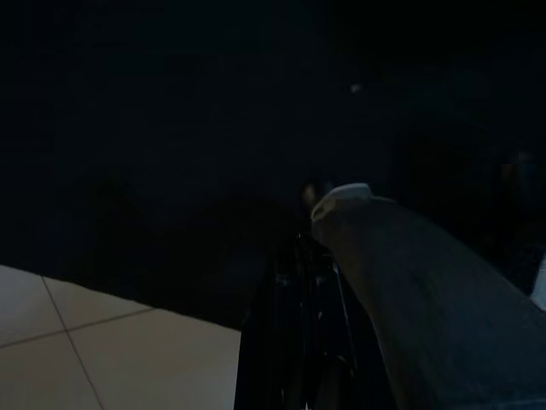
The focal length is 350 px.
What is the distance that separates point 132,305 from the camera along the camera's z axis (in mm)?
719

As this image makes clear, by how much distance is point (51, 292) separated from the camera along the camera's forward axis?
0.721m

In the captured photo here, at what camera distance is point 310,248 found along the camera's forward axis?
95 millimetres

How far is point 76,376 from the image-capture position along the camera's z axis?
770 millimetres

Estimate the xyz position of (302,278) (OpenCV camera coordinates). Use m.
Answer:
(0.006, 0.018, 0.086)

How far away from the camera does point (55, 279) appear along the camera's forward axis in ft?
2.333

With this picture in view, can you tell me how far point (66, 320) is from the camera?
735 millimetres

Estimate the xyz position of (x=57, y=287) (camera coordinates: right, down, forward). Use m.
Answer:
(-0.458, 0.174, 0.719)

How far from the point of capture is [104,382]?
771 millimetres

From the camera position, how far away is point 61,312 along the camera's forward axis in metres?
0.732

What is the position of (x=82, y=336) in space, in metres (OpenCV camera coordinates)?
(-0.423, 0.286, 0.747)

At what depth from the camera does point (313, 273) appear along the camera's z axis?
86 millimetres
